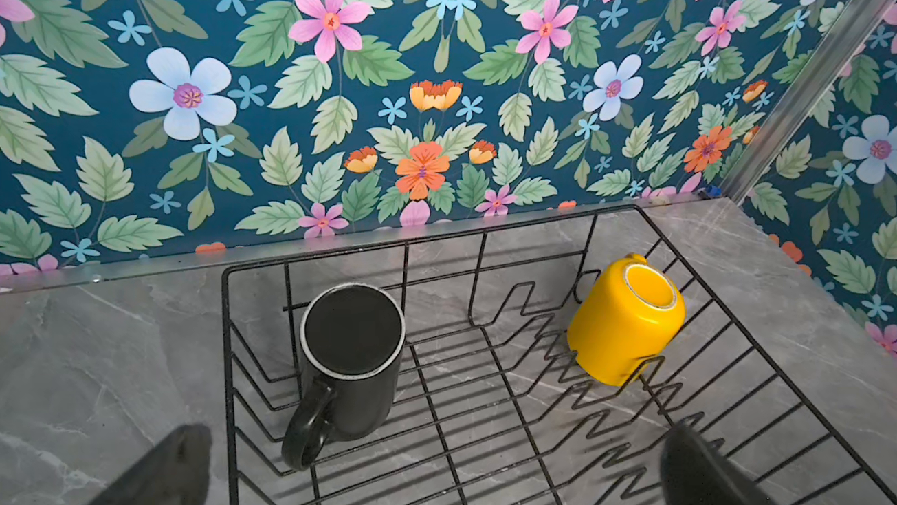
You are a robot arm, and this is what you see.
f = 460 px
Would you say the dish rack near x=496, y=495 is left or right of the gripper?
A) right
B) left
A)
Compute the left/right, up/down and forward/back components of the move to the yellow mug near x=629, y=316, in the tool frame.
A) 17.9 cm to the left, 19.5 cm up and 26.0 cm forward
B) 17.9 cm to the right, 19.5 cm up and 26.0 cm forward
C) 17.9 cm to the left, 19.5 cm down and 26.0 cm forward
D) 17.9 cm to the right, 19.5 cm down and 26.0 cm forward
D)
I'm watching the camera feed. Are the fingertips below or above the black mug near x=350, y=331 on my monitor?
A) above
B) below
B)
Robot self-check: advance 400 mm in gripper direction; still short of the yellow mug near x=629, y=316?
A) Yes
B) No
B)
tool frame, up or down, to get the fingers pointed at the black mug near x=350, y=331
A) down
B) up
A)
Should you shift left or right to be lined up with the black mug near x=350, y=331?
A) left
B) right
A)
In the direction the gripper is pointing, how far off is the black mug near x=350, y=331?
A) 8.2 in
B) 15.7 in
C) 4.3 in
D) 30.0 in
A)
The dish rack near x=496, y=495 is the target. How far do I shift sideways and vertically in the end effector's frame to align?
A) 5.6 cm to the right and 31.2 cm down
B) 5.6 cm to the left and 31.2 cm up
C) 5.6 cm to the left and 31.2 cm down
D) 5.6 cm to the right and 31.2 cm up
A)
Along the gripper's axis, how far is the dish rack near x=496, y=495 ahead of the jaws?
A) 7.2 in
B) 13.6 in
A)
